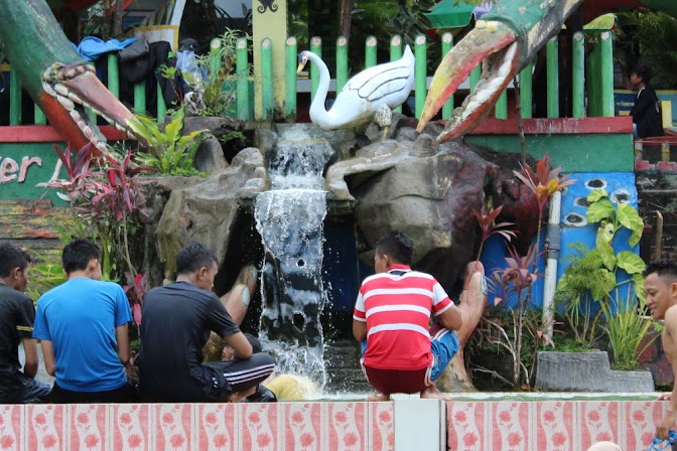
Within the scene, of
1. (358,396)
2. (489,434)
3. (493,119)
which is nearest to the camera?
(489,434)

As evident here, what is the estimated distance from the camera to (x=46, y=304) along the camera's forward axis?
9476mm

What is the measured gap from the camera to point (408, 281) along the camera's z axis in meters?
9.54

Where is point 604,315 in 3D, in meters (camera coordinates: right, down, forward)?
(2.21, 0.75, 13.84)

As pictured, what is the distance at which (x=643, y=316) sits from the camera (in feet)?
44.6

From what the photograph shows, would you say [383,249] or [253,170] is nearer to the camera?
[383,249]

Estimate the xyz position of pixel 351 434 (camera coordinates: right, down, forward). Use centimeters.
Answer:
(7, 111, 884)

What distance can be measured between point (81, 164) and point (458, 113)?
130 inches

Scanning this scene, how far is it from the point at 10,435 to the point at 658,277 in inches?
140

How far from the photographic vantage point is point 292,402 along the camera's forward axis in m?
8.84

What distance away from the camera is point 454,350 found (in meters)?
10.7

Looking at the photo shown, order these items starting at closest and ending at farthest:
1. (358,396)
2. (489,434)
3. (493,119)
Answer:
(489,434)
(358,396)
(493,119)

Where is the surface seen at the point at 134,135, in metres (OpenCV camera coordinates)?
(-1.75, -0.78, 14.22)

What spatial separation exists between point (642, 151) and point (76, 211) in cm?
727

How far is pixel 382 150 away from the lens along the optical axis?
44.6 ft

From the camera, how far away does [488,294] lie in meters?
14.0

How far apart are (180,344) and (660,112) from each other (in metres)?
11.9

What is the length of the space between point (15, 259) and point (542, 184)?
5699 mm

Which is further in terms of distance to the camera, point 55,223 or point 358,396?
point 55,223

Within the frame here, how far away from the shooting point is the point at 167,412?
29.0ft

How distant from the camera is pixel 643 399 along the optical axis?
370 inches

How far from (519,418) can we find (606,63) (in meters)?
6.86
